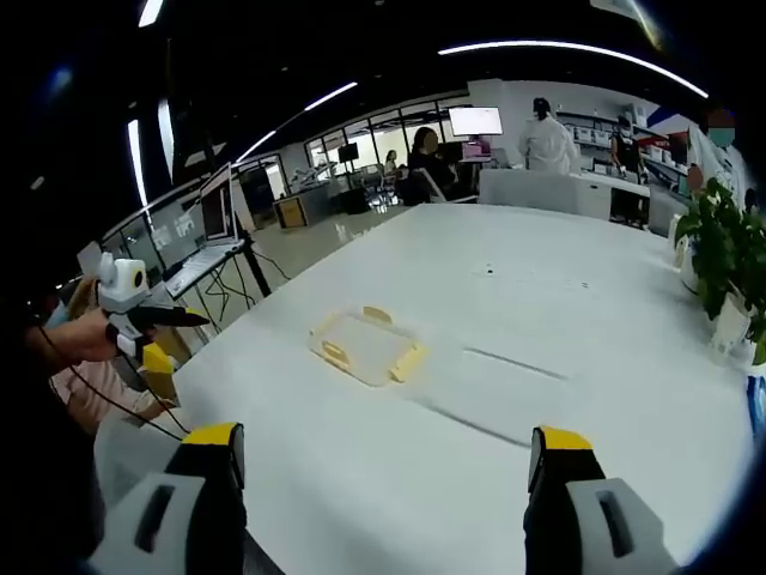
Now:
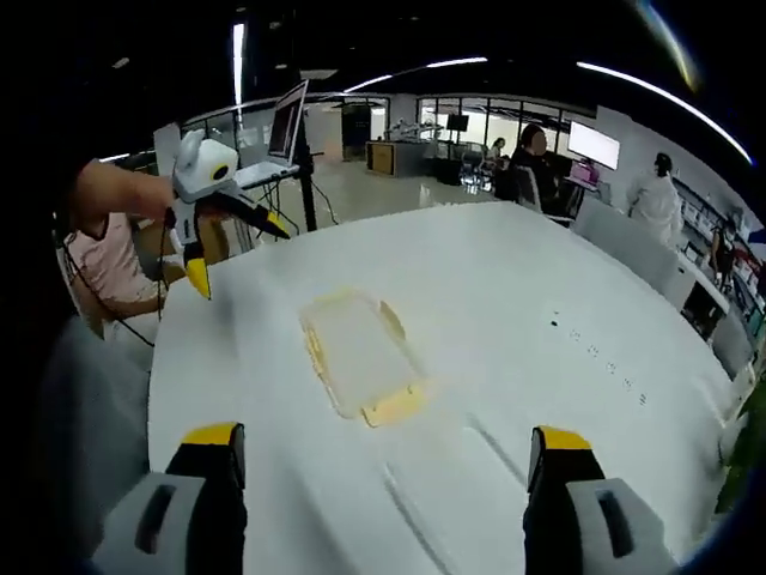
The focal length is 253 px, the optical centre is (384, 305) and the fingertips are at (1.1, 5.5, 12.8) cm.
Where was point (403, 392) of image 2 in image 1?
[411, 350]
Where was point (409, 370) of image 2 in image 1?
[406, 339]
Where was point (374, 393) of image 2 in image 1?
[391, 360]
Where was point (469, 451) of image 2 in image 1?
[475, 364]
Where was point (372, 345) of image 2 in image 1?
[372, 336]
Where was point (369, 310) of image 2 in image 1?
[355, 320]
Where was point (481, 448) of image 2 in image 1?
[482, 360]
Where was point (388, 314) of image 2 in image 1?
[373, 313]
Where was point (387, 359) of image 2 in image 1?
[387, 339]
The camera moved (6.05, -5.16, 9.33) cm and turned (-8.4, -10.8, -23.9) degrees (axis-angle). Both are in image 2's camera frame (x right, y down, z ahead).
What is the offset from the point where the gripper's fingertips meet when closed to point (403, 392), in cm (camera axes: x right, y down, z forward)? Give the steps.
Match in image 1: (411, 350)
Lens distortion: small
Corrected for the turn = (411, 350) rotated by (8.4, 10.8, 23.9) degrees = (445, 331)
Disparity in y = 331 - 392 = -61 px
Pixels from centre = 331 - 305 = 26 px
Depth = (focal length × move down - pixels from centre × move ahead) / disparity = (253 × (-5.16) - 26 × 9.33) / (-61) = (-1305.48 - 242.58) / (-61) = -1548.06 / (-61) = 25.4 cm
Right of the camera ≈ 2.0 cm
Down from the camera ≈ 9.1 cm
Offset = (right, down, depth) - fingertips = (2.0, 9.1, 25.4) - (1.1, 5.5, 12.8) = (0.9, 3.6, 12.6) cm
If I closed now, would that point be between the fingertips? no
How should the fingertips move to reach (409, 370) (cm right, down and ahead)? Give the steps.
Match in image 1: (406, 339)
Lens distortion: small
Corrected for the turn = (406, 339) rotated by (8.4, 10.8, 23.9) degrees = (445, 319)
Disparity in y = 319 - 370 = -51 px
Pixels from centre = 319 - 305 = 14 px
Depth = (focal length × move down - pixels from centre × move ahead) / disparity = (253 × (-5.16) - 14 × 9.33) / (-51) = (-1305.48 - 130.62) / (-51) = -1436.1 / (-51) = 28.2 cm
Right of the camera ≈ 2.9 cm
Down from the camera ≈ 7.4 cm
Offset = (right, down, depth) - fingertips = (2.9, 7.4, 28.2) - (1.1, 5.5, 12.8) = (1.8, 1.9, 15.4) cm
If I closed now, would that point be between the fingertips? no
